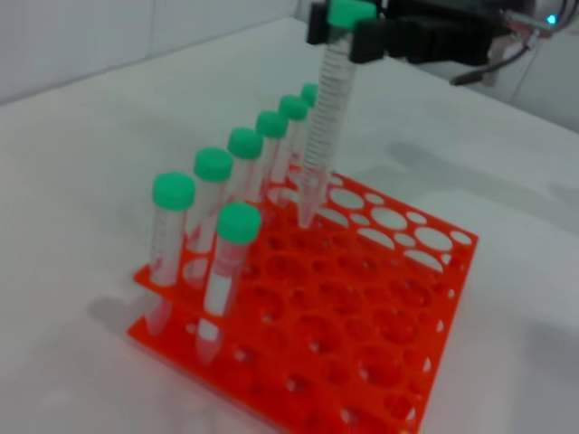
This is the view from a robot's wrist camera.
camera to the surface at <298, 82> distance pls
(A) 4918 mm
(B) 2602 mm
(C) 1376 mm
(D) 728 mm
(D)
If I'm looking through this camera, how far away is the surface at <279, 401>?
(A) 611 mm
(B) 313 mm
(B)
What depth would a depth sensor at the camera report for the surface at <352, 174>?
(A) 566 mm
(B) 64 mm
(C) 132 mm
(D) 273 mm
(A)
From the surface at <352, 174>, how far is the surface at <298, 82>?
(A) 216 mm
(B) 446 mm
(A)
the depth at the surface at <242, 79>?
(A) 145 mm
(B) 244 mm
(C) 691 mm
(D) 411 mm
(C)
